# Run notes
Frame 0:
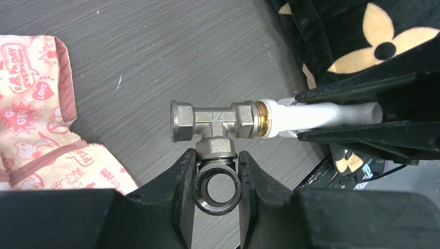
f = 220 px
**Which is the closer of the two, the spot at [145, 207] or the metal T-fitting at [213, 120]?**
the spot at [145, 207]

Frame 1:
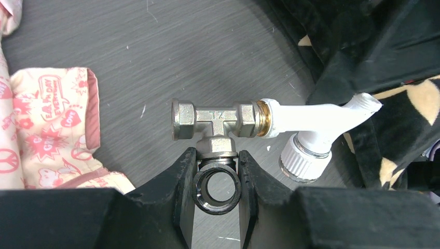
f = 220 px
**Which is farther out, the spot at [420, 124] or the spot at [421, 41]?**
the spot at [420, 124]

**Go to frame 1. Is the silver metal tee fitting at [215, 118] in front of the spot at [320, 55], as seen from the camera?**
yes

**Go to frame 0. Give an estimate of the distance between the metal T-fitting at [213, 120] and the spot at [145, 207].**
9 cm

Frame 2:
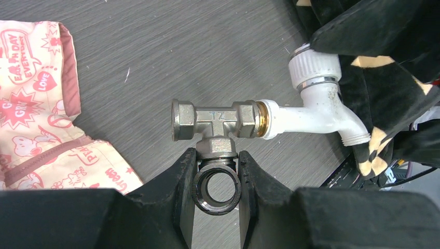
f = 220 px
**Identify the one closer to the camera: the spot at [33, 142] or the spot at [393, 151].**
the spot at [33, 142]

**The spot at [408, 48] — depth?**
16 cm

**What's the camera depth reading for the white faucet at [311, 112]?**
16 cm

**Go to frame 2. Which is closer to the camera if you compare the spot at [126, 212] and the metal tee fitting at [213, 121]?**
the spot at [126, 212]

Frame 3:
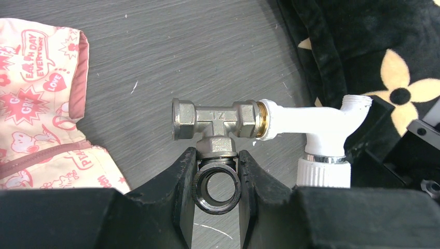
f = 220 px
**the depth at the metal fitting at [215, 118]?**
13 cm

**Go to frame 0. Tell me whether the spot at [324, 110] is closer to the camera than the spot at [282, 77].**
yes

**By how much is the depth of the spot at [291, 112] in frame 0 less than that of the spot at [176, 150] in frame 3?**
23 cm

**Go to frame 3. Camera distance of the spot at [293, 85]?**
50 cm

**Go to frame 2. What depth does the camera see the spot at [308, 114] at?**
16 cm

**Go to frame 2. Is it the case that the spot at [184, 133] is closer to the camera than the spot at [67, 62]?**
yes

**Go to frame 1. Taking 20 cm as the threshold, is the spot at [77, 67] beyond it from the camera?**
yes

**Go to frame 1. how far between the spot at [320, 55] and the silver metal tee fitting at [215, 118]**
39 cm

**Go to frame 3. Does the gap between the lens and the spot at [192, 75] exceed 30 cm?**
yes

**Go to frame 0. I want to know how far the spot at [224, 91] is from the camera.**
44 cm

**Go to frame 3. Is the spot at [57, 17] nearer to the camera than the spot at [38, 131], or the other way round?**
the spot at [38, 131]

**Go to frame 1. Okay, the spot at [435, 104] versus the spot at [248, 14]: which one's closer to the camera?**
the spot at [435, 104]

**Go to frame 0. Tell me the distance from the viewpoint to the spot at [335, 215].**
3 cm

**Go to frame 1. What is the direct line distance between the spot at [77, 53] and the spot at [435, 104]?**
60 cm

